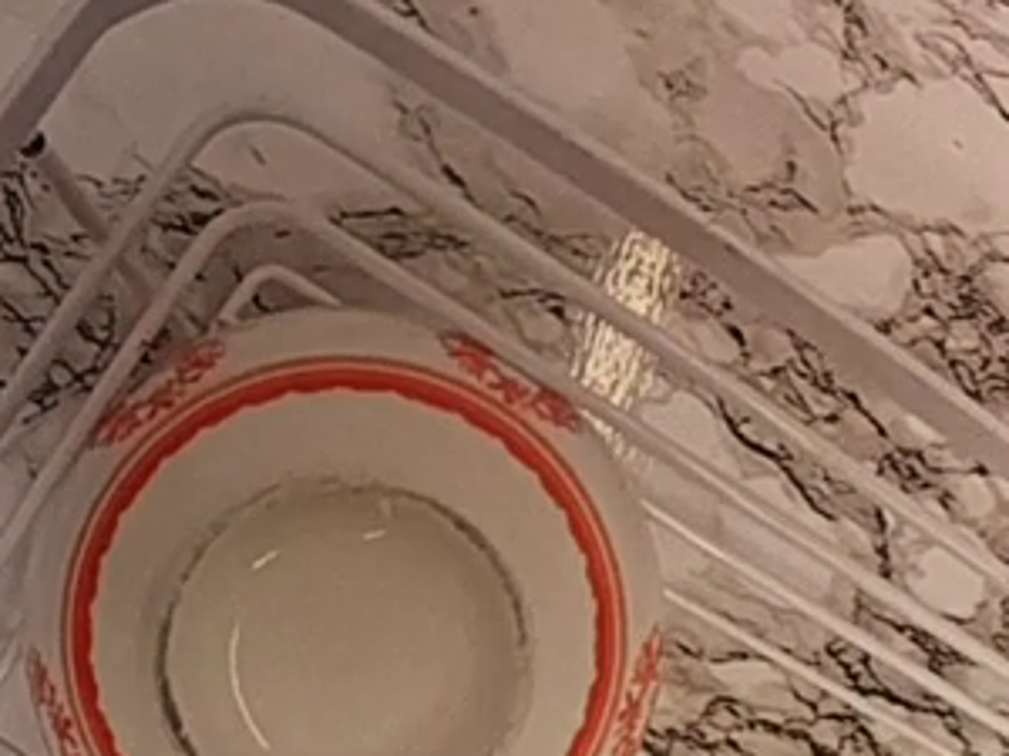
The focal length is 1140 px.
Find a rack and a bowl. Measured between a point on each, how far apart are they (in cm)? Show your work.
Rack: pixel (842, 616), depth ≈ 22.8 cm
Bowl: pixel (341, 589), depth ≈ 13.9 cm
Gap across the image ≈ 11.3 cm
Depth gap = 22.8 − 13.9 = 8.9 cm
Distance = √(gap across the image² + depth gap²) = √(11.3² + 8.9²) = 14.4 cm
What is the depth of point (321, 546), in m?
0.140
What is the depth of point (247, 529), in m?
0.140
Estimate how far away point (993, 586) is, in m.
0.230
